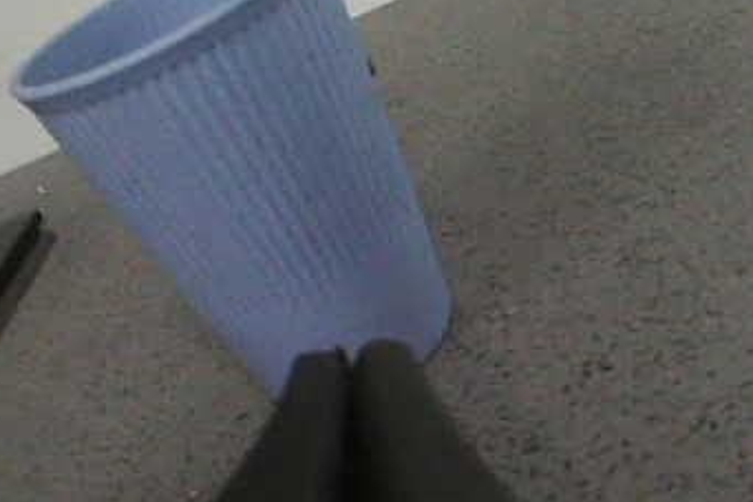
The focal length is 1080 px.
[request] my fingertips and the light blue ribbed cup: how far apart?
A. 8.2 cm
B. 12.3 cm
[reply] B
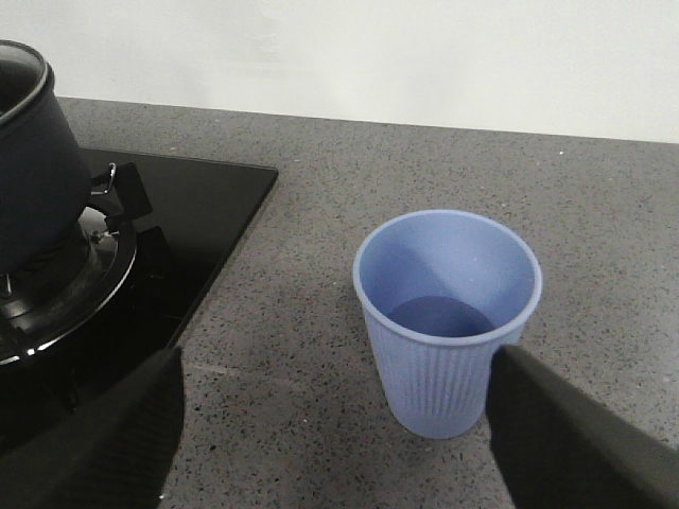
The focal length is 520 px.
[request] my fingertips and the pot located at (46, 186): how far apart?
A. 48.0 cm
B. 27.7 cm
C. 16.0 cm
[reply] B
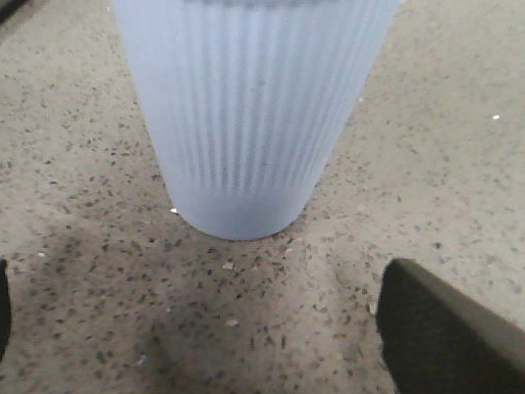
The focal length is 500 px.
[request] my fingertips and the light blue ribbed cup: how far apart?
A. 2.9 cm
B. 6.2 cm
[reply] B
